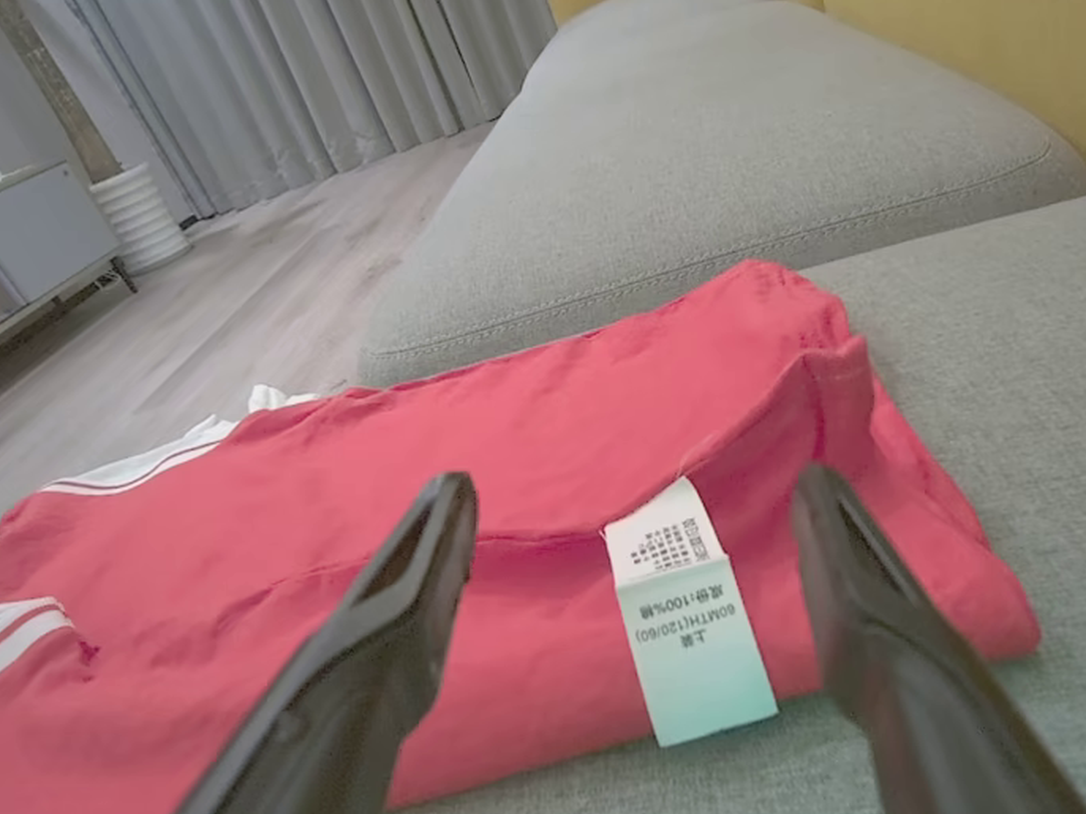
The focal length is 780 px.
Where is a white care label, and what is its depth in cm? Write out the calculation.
Pixel: (708, 696)
Opposite edges: (629, 627), (739, 593)
Apparent span = sqrt((739 - 629)**2 + (627 - 593)**2) = 115 px
Real span ~ 2.5 cm
Distance = focal length * real span / apparent span = 780 * 2.5 / 115 = 17.0 cm
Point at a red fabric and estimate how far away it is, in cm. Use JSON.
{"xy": [196, 569], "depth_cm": 27.8}
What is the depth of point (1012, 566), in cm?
17.6
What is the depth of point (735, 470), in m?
0.20
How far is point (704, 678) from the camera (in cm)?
16.0
